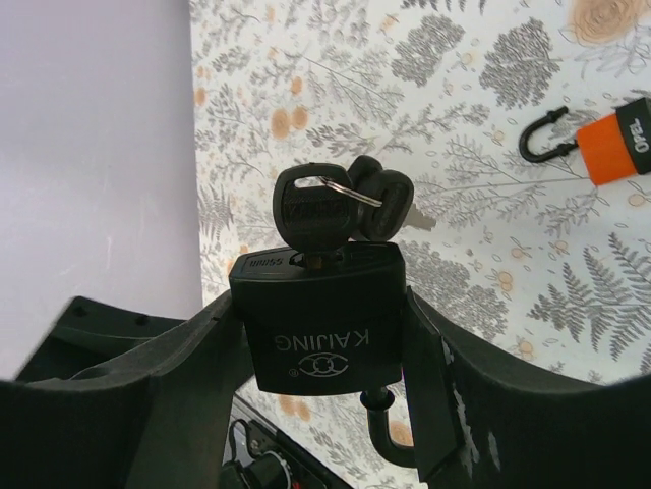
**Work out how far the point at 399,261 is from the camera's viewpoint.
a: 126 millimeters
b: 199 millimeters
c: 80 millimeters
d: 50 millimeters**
a

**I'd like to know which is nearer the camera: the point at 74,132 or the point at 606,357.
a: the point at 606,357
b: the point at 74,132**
a

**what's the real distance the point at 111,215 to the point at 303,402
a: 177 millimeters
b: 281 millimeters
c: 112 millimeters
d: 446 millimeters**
d

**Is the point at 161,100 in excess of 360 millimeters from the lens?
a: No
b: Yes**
b

